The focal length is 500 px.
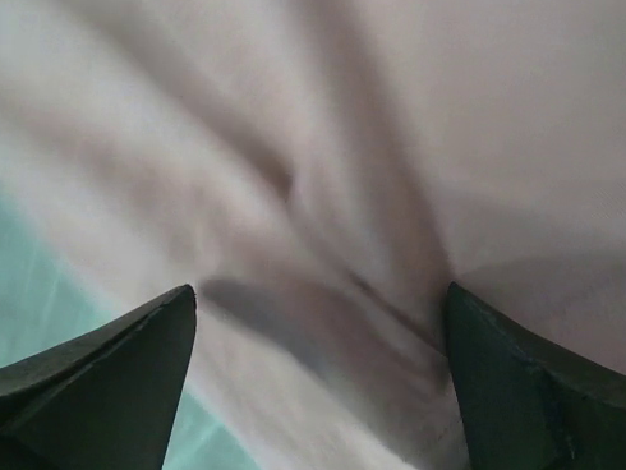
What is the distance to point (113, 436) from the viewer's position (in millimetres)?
97

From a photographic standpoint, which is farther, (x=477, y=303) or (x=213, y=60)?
(x=213, y=60)

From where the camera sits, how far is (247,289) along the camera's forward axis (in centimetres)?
18.1

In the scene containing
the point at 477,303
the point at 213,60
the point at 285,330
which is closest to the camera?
the point at 477,303

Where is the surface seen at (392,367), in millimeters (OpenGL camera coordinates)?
(27, -44, -167)

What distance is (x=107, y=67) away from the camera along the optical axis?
0.573 feet

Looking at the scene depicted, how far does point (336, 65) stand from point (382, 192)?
3.7 cm

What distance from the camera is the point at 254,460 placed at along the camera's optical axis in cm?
22.4

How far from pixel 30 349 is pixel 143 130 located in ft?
0.55

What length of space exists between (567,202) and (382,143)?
51 mm

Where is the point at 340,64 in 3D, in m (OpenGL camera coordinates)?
(0.008, 0.047, -0.138)

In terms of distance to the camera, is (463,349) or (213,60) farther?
(213,60)

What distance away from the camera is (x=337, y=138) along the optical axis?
5.69 inches

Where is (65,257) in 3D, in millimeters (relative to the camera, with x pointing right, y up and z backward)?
(-110, -10, -229)

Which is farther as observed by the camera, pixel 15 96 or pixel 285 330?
pixel 15 96

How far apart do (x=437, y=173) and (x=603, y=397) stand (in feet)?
0.26

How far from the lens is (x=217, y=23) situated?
0.15 m

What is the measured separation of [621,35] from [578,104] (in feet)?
0.05

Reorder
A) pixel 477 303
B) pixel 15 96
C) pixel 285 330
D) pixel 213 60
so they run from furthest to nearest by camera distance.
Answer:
1. pixel 15 96
2. pixel 285 330
3. pixel 213 60
4. pixel 477 303

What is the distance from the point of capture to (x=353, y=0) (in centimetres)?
12.9

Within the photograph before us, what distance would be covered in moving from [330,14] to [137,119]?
0.08 meters

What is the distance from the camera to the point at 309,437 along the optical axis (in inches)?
7.95

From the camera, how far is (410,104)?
13.3cm
